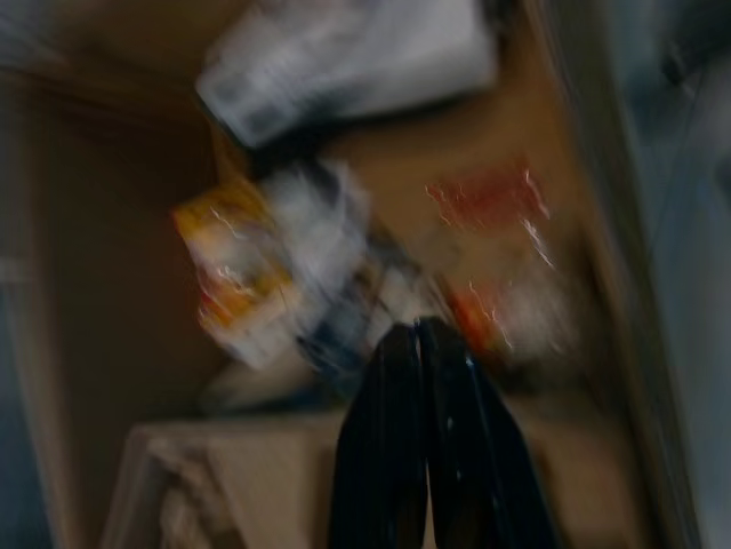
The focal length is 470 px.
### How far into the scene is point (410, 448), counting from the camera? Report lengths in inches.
2.8 in

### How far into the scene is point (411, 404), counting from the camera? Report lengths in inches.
3.0 in

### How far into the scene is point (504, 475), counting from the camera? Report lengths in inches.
2.6 in

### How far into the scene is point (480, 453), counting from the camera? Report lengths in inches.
2.7 in

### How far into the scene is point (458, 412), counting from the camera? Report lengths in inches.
2.9 in

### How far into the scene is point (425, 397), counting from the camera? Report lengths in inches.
3.2 in

